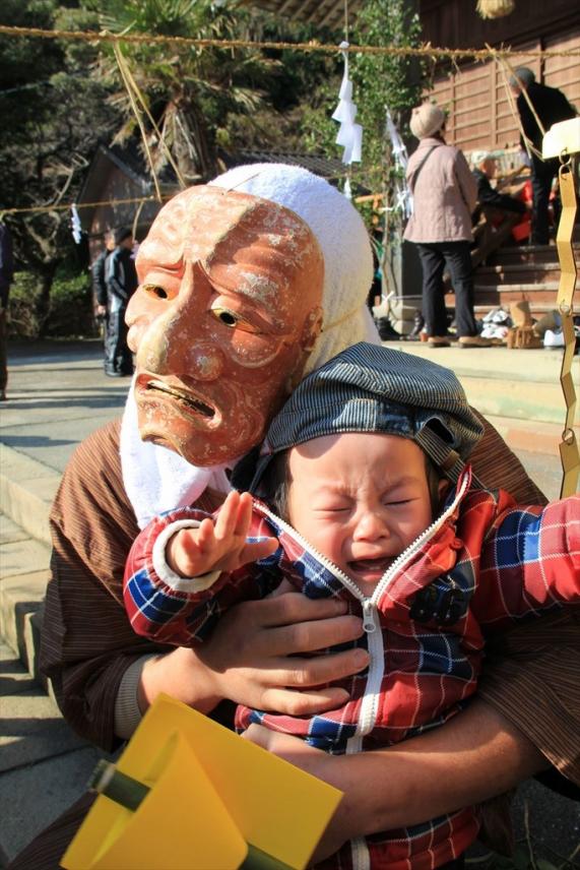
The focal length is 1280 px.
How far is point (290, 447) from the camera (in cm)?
122.3
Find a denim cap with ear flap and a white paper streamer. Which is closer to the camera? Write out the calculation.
Denim cap with ear flap: at (374, 409), depth ≈ 120.3 cm
White paper streamer: at (347, 117), depth ≈ 377.0 cm
Comparison: 120.3 < 377.0
Closer to the camera: denim cap with ear flap
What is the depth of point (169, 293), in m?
1.23
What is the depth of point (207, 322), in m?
1.21
